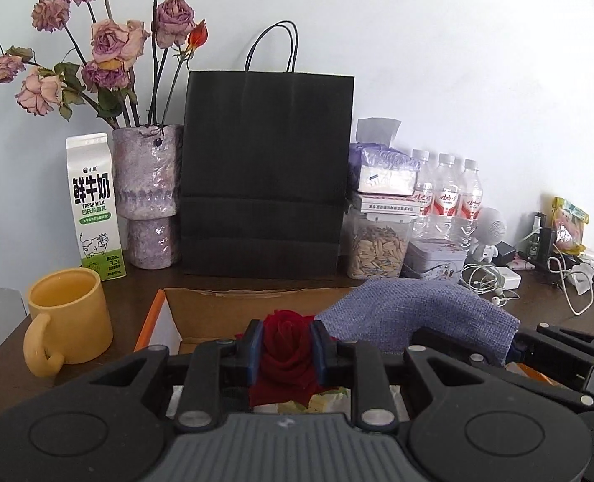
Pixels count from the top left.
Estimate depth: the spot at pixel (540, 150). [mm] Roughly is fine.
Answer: 590 mm
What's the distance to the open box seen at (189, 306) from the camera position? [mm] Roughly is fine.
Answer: 315 mm
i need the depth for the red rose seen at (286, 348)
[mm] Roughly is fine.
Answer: 131 mm
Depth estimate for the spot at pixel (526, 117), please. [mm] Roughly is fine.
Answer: 561 mm
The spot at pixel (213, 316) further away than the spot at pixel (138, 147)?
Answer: No
